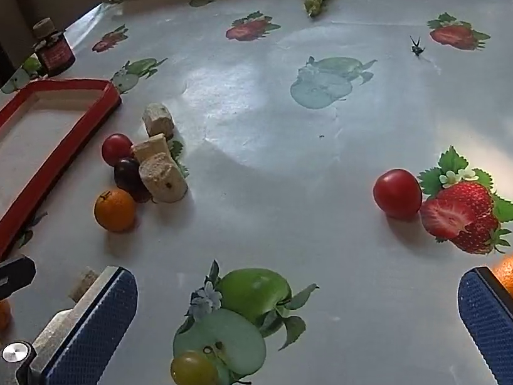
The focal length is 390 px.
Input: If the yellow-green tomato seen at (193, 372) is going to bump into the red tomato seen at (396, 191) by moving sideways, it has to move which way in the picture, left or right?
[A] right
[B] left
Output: [A] right
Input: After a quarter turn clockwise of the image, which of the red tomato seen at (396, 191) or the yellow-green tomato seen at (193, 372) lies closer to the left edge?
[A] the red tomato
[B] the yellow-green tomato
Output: [B] the yellow-green tomato
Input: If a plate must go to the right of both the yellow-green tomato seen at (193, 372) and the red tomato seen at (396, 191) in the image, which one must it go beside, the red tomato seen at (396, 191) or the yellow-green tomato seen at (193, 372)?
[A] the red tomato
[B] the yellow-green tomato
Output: [A] the red tomato
